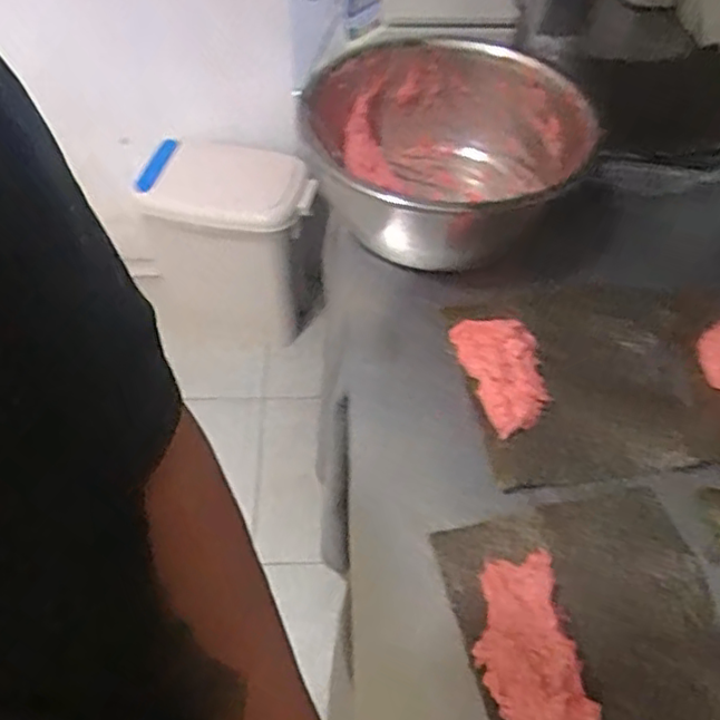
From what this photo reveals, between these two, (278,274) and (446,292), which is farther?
(278,274)

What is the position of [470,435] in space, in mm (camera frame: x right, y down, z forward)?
(94, 63, 590)

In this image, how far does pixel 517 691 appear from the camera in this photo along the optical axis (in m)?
0.446

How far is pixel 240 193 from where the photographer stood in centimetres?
142.0

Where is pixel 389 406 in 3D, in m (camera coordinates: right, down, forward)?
(0.026, 0.041, 0.624)

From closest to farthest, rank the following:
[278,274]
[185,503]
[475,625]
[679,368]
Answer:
[185,503], [475,625], [679,368], [278,274]

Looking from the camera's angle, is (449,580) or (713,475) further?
(713,475)

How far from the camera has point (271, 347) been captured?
1.633 m

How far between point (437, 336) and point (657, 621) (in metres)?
0.299

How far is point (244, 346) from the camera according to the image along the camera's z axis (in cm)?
165.6

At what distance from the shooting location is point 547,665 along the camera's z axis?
17.76 inches

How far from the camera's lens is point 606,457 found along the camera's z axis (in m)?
0.574

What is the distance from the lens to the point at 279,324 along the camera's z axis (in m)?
1.588

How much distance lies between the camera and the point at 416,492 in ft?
1.826

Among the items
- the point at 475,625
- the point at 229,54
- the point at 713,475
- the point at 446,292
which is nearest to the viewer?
the point at 475,625

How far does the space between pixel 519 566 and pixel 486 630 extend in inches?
2.09

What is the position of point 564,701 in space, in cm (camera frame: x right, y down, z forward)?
(12.7, 21.3, 43.5)

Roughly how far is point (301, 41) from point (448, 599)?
1049 millimetres

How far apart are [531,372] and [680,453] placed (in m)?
0.136

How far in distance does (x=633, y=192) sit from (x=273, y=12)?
738mm

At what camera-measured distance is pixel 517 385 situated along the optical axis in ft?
1.945

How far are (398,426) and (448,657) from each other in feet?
0.643

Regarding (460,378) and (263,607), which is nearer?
(263,607)
